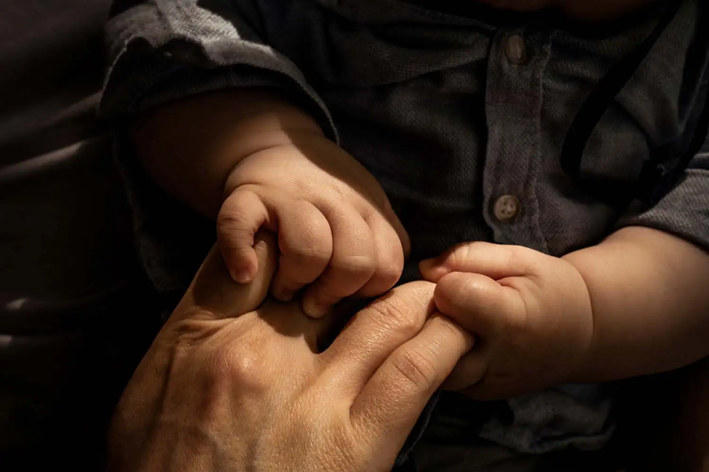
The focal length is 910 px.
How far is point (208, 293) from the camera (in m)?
0.26
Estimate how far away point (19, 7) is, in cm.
31.4
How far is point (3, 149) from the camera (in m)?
0.31
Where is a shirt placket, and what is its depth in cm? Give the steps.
Pixel: (514, 137)
Opposite edges: (513, 243), (519, 29)
Apparent size = sqrt((519 - 513)^2 + (243 - 29)^2) = 214 px
True size ≈ 7.3 cm
Depth = focal length * true size / apparent size = 910 * 7.3 / 214 = 31.0 cm
